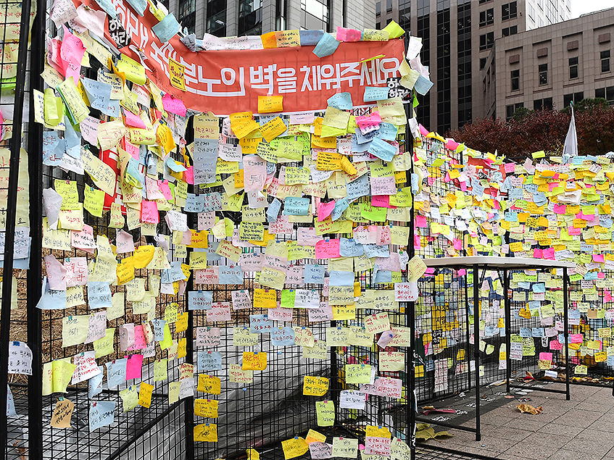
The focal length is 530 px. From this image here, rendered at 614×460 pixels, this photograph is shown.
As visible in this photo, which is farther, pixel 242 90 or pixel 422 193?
pixel 422 193

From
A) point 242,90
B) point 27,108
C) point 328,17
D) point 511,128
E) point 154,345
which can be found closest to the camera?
point 27,108

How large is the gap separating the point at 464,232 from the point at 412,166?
256 centimetres

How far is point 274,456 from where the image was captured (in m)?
3.60

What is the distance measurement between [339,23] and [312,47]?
28187mm

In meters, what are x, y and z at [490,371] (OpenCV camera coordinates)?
(2.14, 1.65, 6.01)

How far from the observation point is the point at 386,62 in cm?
328

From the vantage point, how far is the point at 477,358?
3895 millimetres

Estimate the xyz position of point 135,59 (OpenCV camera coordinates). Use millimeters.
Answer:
(-903, -902, 2868)

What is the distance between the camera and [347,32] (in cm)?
335

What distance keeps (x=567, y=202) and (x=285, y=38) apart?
422 cm

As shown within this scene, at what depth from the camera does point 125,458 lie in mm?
2893

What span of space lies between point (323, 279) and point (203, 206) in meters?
0.91

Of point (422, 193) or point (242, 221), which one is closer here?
point (242, 221)

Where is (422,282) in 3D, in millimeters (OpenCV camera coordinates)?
(1128, 516, 5088)

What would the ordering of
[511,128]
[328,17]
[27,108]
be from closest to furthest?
[27,108] < [511,128] < [328,17]

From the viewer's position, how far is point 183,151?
3.44 metres

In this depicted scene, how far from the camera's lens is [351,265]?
326cm

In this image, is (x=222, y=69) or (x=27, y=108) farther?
(x=222, y=69)

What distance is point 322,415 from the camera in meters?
3.29

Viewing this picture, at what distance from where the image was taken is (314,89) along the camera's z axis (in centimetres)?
344

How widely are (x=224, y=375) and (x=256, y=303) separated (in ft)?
2.18

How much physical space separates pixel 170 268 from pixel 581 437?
3262mm
